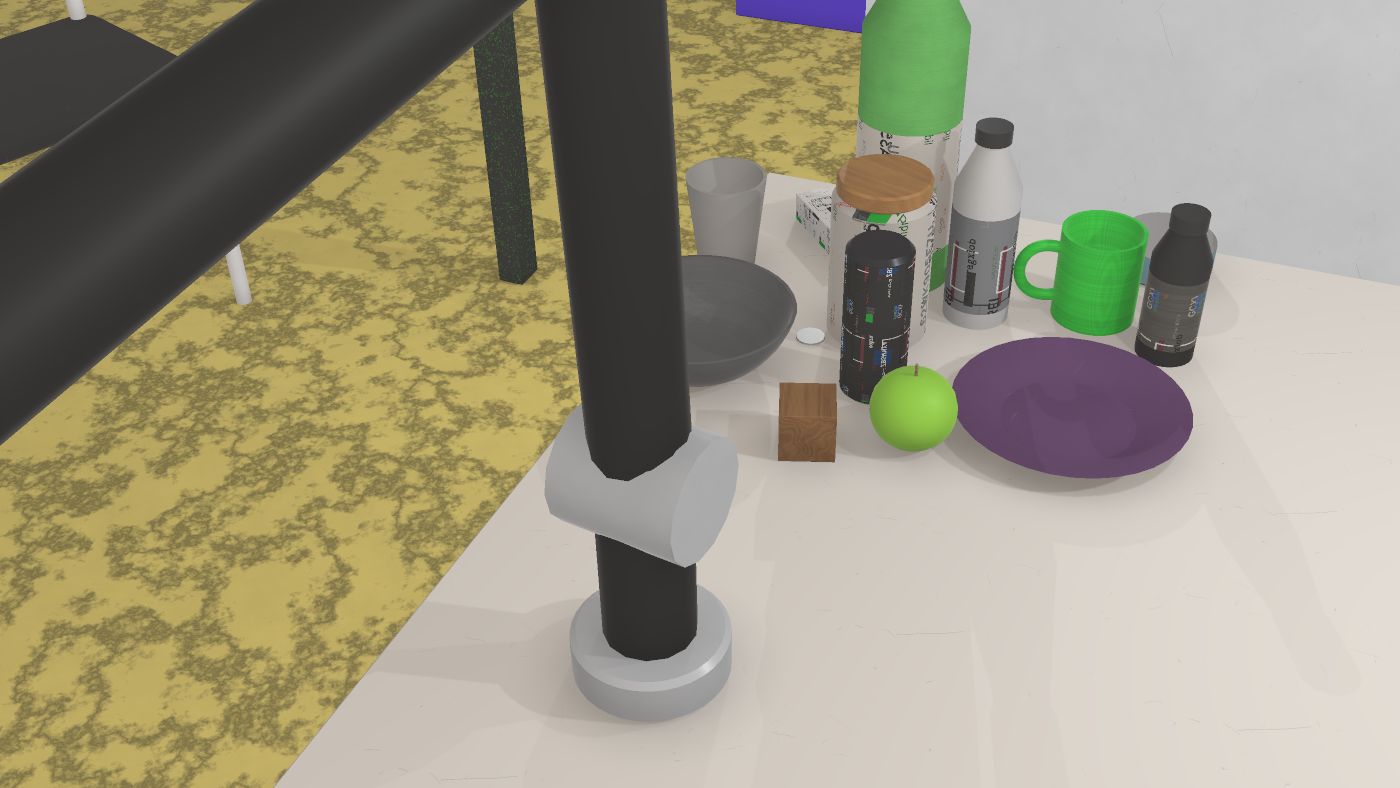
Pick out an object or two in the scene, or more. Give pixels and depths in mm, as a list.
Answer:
- block (807, 422): 1105 mm
- bottle (1176, 289): 1175 mm

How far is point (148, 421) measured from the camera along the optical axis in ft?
8.21

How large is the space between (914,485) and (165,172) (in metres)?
0.73

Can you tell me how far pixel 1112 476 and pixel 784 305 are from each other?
0.30 m

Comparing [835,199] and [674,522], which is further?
[835,199]

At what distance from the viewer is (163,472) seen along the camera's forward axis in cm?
239.2

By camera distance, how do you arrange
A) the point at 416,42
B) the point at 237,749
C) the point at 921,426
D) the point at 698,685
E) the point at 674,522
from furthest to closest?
the point at 237,749 > the point at 921,426 > the point at 698,685 > the point at 674,522 > the point at 416,42

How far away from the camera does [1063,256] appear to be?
1.24m

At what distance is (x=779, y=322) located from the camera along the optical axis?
4.026ft

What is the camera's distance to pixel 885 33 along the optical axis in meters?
1.18

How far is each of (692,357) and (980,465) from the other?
260mm

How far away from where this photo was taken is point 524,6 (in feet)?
12.98

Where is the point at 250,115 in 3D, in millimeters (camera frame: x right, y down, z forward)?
(-149, -92, 492)

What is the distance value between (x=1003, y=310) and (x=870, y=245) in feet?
0.65

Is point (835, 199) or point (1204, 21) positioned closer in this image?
point (835, 199)

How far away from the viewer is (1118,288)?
4.037 feet

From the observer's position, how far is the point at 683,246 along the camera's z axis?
115.60 inches

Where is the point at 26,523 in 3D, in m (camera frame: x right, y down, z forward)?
(-1.040, 0.200, 2.297)
